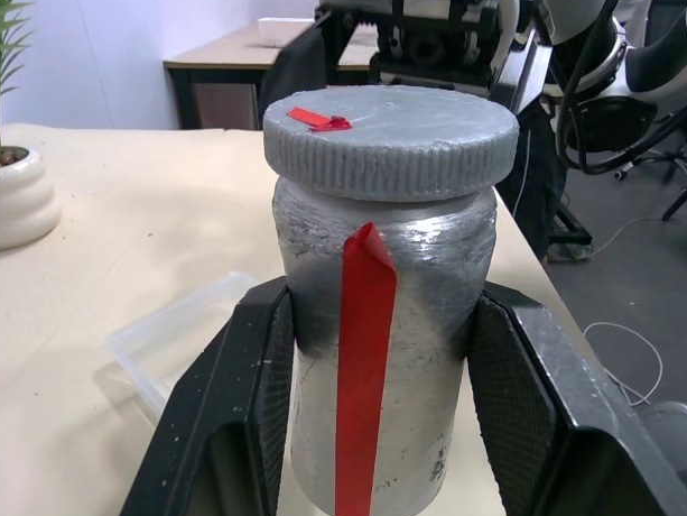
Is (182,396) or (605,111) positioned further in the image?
(605,111)

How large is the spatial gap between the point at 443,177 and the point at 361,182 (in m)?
0.01

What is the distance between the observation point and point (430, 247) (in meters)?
0.07

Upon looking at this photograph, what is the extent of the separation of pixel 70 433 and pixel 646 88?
1.441 feet

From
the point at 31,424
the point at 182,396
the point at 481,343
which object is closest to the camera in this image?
the point at 182,396

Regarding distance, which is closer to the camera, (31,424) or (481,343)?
(481,343)

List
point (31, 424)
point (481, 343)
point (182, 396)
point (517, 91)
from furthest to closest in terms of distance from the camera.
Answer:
point (31, 424) → point (517, 91) → point (481, 343) → point (182, 396)

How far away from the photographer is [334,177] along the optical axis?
0.07 metres

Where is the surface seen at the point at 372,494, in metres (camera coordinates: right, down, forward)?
(0.007, 0.053, 0.098)

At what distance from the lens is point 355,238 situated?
71 millimetres

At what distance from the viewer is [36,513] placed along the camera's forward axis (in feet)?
0.73

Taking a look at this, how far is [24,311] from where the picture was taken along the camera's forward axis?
35.5 centimetres

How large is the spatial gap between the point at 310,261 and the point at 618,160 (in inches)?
14.03

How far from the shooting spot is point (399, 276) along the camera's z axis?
0.07 m

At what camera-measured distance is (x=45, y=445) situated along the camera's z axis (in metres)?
0.25

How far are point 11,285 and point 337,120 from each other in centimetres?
42.4

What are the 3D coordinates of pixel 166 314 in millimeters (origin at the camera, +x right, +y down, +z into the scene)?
(-137, 44, 344)

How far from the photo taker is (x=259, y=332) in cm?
7.2

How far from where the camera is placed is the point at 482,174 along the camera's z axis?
7.0 centimetres

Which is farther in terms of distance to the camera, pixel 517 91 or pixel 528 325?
pixel 517 91

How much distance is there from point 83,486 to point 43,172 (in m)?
0.35

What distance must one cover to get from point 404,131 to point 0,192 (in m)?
0.47

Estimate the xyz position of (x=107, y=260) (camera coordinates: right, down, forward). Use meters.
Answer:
(-0.221, 0.002, 0.416)
